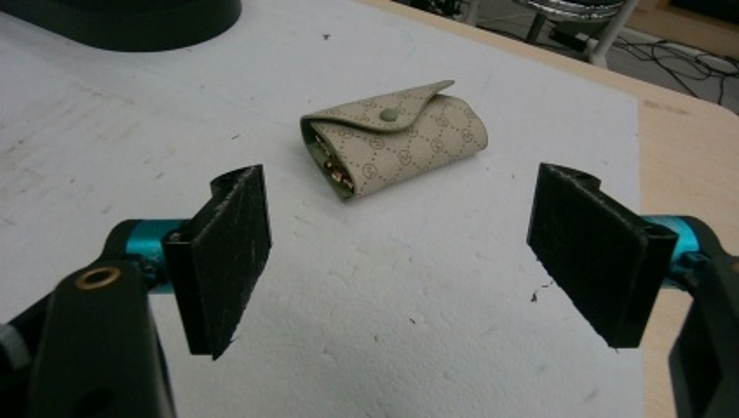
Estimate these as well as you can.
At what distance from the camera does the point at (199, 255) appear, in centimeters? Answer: Looks like 7.4 cm.
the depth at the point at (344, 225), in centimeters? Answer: Estimated at 20.7 cm.
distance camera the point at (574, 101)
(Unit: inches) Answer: I'd say 12.2 in.
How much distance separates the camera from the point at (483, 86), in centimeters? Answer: 31.1 cm or so.
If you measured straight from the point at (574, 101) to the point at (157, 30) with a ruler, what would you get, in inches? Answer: They're about 13.1 in apart.
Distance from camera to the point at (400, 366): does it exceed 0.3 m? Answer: no
